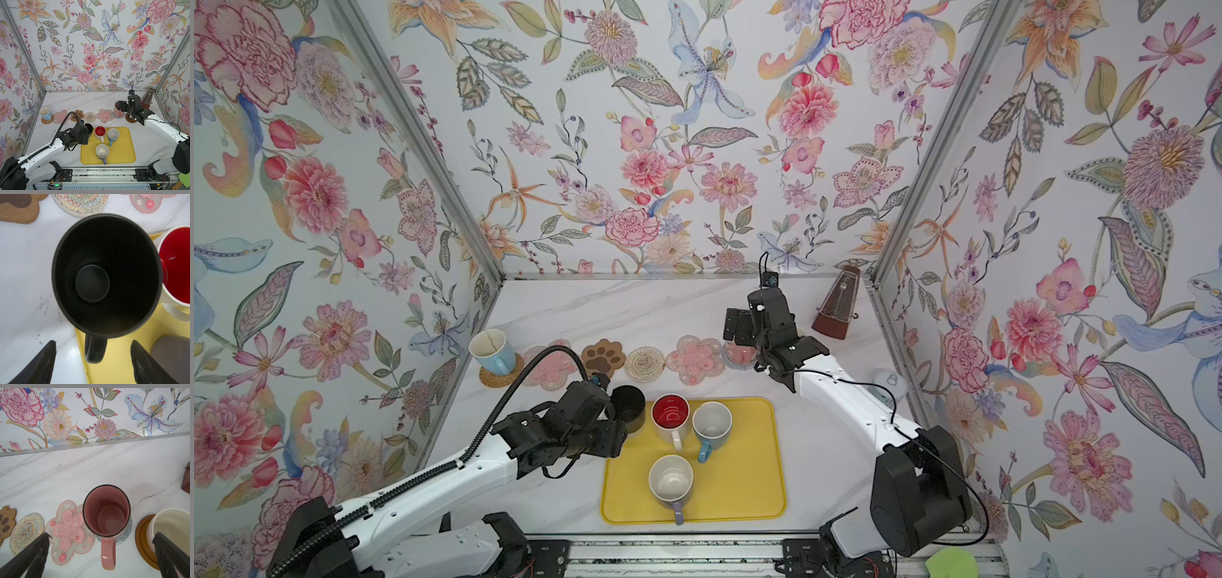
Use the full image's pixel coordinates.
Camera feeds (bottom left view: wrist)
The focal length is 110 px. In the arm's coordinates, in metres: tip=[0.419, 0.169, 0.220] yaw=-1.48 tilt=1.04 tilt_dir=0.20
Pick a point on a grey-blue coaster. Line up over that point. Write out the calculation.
Grey-blue coaster: pixel (125, 536)
Spot straight below the gripper: (109, 543)
Error right in the image ≈ 0.030 m
Error up in the image ≈ 0.016 m
Image right, in the arm's axes = (cos(yaw), sin(yaw)) = (cos(-1.48), sin(-1.48)) = (0.091, -0.996)
Image up, in the arm's axes = (-sin(yaw), cos(yaw)) = (0.996, 0.091)
Move = error right × image right + error up × image up = 0.030 × (0.091, -0.996) + 0.016 × (0.996, 0.091) = (0.019, -0.028) m
Target = tip + move = (0.419, 0.169) + (0.019, -0.028) = (0.438, 0.141) m
Length of the move = √(0.019² + (-0.028)²) = 0.034 m
Already lined up (within 0.02 m)? 0.034 ≥ 0.02, so no
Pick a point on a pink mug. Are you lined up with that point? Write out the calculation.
Pink mug: pixel (106, 509)
Spot straight below the gripper: (109, 543)
Error right in the image ≈ -0.012 m
Error up in the image ≈ 0.080 m
Image right, in the arm's axes = (cos(yaw), sin(yaw)) = (cos(-1.48), sin(-1.48)) = (0.091, -0.996)
Image up, in the arm's axes = (-sin(yaw), cos(yaw)) = (0.996, 0.091)
Move = error right × image right + error up × image up = -0.012 × (0.091, -0.996) + 0.080 × (0.996, 0.091) = (0.079, 0.019) m
Target = tip + move = (0.419, 0.169) + (0.079, 0.019) = (0.498, 0.188) m
Length of the move = √(0.079² + 0.019²) = 0.081 m
Lined up (within 0.02 m)? 0.081 ≥ 0.02, so no
